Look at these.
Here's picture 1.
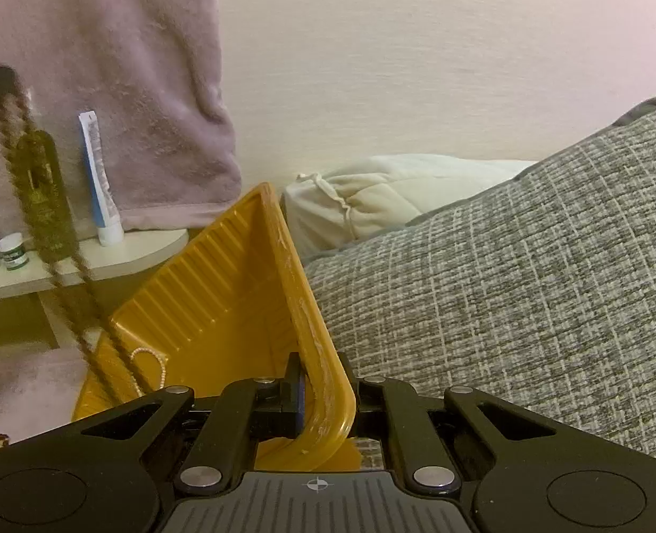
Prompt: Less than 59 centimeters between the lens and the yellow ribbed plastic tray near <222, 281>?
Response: Yes

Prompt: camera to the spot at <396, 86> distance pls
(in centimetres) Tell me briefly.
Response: Looks like 46.1 centimeters.

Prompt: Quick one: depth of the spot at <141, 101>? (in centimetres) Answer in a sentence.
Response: It's about 33.9 centimeters away.

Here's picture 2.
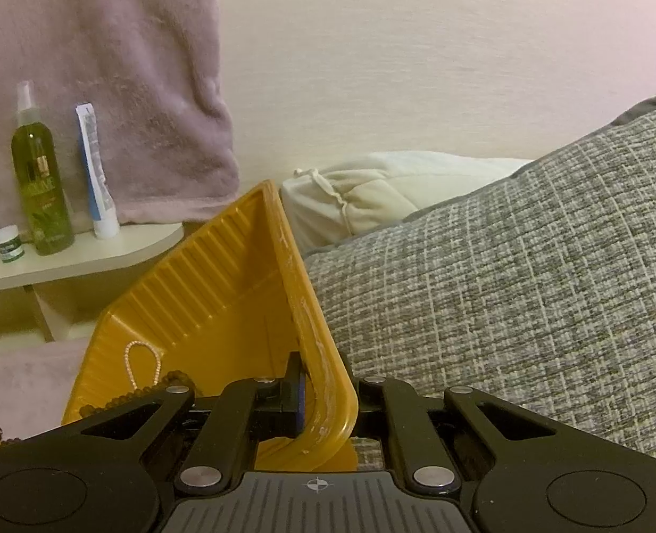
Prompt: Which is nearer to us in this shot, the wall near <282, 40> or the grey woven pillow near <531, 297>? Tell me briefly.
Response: The grey woven pillow, I think.

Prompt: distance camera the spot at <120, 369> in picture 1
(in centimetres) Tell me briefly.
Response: Around 30.3 centimeters.

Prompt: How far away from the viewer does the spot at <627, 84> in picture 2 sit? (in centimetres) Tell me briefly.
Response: About 56.1 centimeters.

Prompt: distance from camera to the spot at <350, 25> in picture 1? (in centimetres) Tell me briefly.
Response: Estimated at 41.2 centimeters.

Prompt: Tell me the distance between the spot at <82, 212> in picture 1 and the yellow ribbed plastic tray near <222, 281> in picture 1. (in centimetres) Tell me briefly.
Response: Best guess: 18.9 centimeters.

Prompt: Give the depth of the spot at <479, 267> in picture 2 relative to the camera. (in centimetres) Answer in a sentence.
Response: Its depth is about 23.2 centimeters.

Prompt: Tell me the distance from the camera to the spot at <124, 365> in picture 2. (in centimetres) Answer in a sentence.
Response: It's roughly 29.7 centimeters from the lens.

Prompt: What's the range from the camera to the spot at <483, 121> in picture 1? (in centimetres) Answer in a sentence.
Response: Its depth is about 51.5 centimeters.

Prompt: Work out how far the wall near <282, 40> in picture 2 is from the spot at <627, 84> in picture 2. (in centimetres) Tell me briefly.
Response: Roughly 68.7 centimeters.

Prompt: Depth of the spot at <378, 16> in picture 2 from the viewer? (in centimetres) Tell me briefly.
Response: 41.5 centimeters.

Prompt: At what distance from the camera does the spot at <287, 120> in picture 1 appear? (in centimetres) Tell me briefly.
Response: 44.5 centimeters or so.

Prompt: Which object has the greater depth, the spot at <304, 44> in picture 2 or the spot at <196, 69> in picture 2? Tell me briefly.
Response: Farther: the spot at <304, 44> in picture 2

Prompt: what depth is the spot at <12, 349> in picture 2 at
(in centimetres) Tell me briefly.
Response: Estimated at 33.6 centimeters.

